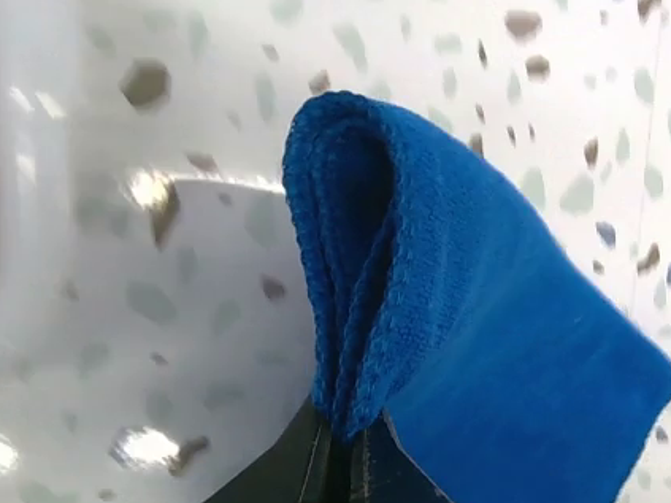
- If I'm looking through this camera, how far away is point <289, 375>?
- 10.2 in
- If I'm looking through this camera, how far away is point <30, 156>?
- 8.8 in
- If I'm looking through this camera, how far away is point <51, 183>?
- 8.9 in
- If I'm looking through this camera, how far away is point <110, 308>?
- 9.2 in
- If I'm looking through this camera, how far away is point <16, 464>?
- 8.8 in
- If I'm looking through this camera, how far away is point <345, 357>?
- 4.7 in
